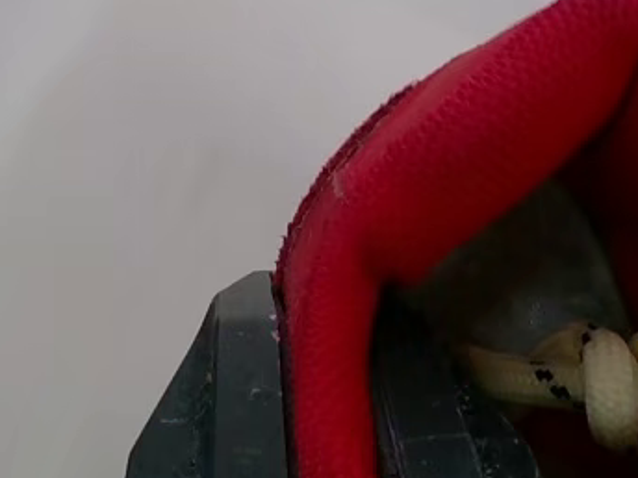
(1) From the camera's point of view, which is nearer: point (483, 469) or point (123, 36)?
Solution: point (483, 469)
(2) is point (84, 63) nearer to camera compared to point (368, 343)
Solution: no
(3) Is point (349, 425) less than 0.03 metres out from the lens?
Solution: no
(4) Check if point (366, 427) is closer to camera than point (95, 50).
Solution: yes
(5) Using depth, how far is point (123, 36) from point (483, 469)?
Solution: 0.136 metres
(6) How far off is point (349, 425) from point (368, 343)?
Solution: 0.010 metres
(7) Any idea how far point (95, 50) is from point (366, 427)?
Solution: 0.127 metres
